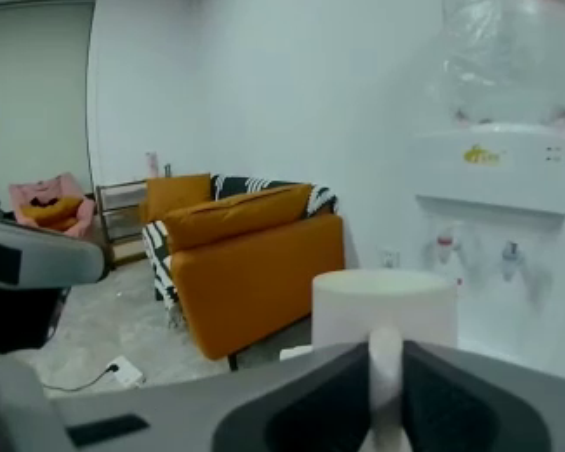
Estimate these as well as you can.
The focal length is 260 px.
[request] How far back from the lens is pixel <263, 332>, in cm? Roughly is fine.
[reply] Approximately 102cm.
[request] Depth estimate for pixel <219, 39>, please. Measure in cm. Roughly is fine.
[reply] Pixel <219, 39> sits about 200cm away.
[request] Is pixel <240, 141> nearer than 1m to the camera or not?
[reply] Nope
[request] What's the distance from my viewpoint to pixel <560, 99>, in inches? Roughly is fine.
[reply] It's 9in away.
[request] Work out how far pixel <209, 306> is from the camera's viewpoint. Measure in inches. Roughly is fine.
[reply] 35in from the camera.
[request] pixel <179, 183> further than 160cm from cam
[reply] Yep
